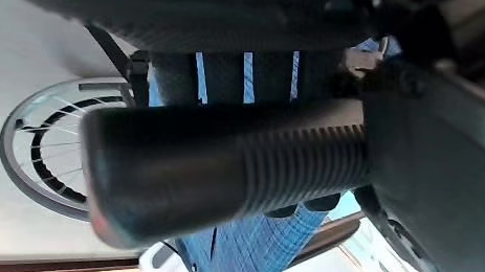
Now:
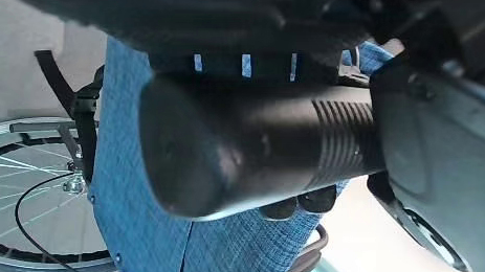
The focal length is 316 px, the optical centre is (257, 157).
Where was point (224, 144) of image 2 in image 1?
moved
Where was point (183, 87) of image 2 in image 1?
on the gripper
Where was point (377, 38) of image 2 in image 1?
on the gripper
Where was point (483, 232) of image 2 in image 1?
on the gripper
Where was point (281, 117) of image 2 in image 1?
moved
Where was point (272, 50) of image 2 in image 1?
on the gripper
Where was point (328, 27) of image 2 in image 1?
on the gripper
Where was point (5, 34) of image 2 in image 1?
out of view
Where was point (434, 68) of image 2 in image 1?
on the gripper
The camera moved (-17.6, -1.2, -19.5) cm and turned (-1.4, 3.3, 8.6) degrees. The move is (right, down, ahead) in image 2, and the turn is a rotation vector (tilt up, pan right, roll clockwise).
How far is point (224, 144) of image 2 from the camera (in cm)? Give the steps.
Match in image 1: it moved, so can't triangulate
Depth by eye ≈ 6.7 cm
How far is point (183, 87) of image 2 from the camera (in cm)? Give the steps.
Match in image 1: it moves with the camera, so can't triangulate
Depth by eye ≈ 7.3 cm
